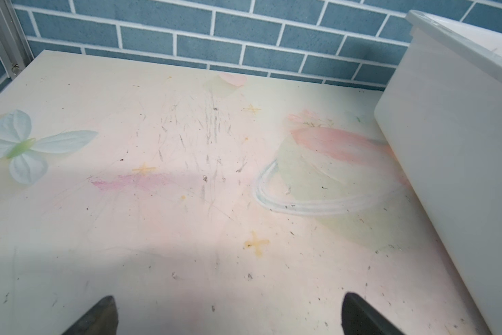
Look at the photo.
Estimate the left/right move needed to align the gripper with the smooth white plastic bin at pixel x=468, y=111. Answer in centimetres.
About 23.3 centimeters right.

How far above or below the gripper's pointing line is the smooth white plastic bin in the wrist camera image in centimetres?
Nudge it 3.9 centimeters up.

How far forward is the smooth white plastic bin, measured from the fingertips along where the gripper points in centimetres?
15.6 centimeters more.

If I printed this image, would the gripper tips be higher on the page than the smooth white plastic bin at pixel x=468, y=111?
No.

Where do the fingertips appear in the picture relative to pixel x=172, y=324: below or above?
In the picture, the fingertips are above pixel x=172, y=324.

